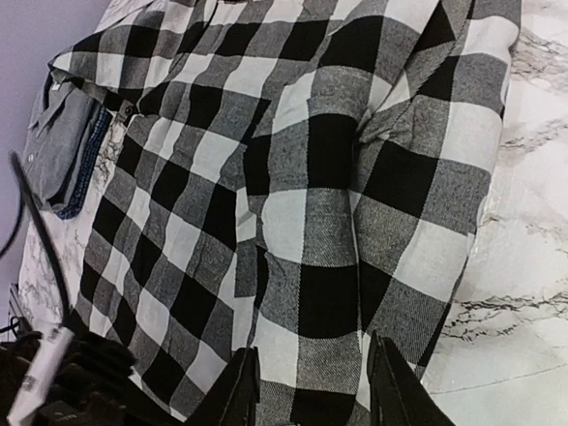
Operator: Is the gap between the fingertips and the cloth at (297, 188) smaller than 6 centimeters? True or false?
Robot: false
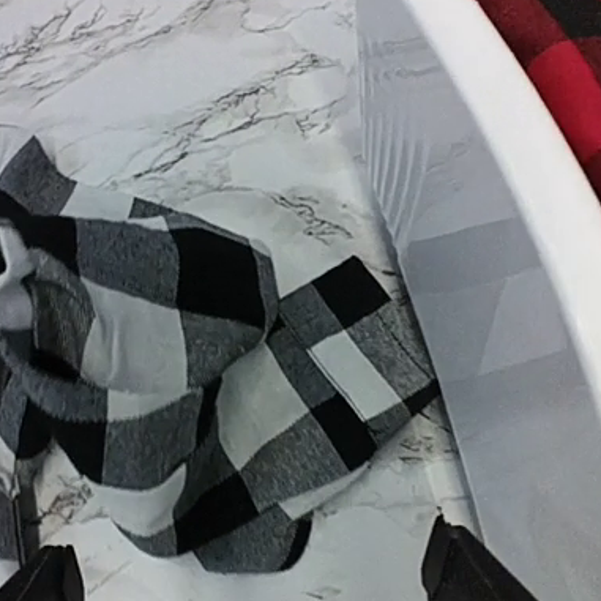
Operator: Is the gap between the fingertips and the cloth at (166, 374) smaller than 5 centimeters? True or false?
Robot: false
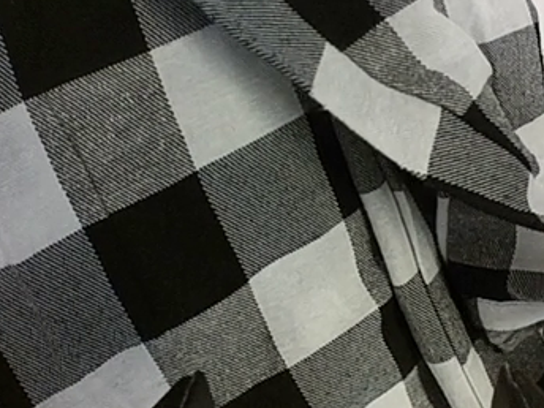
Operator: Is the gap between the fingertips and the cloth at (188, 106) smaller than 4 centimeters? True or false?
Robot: false
